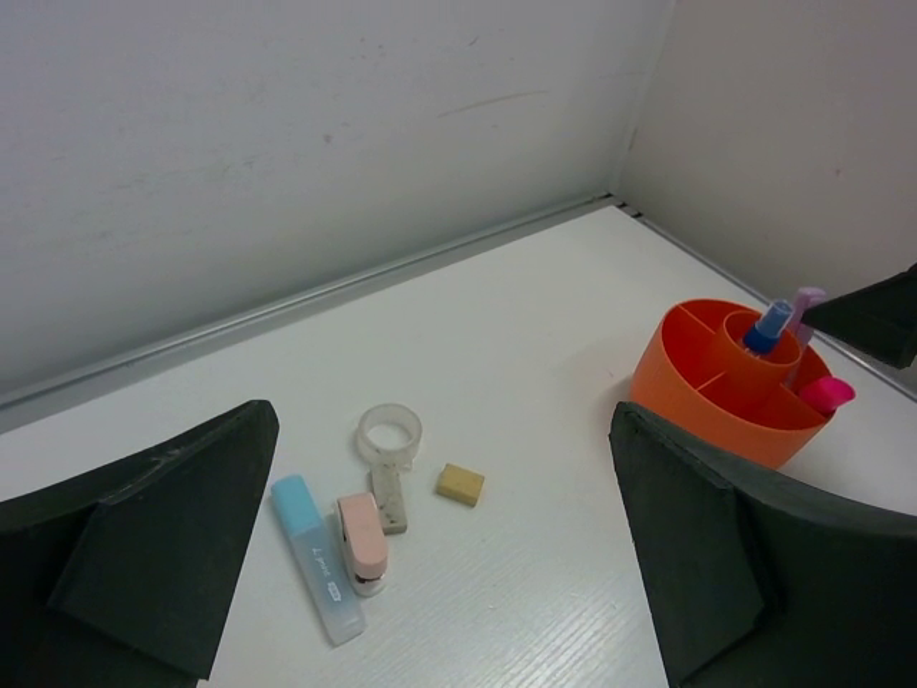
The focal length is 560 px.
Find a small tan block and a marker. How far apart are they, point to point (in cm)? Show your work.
Small tan block: at (460, 483), depth: about 42.3 cm
Marker: at (320, 562), depth: about 36.4 cm
Gap across the image: about 9.9 cm
Depth gap = 42.3 - 36.4 = 5.9 cm
Distance = sqrt(gap across the image^2 + depth gap^2) = sqrt(9.9^2 + 5.9^2) = 11.5 cm
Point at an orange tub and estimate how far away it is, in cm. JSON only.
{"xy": [727, 394], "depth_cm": 44.1}
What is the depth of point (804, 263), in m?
0.72
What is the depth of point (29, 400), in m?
0.44
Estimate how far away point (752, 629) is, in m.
0.08
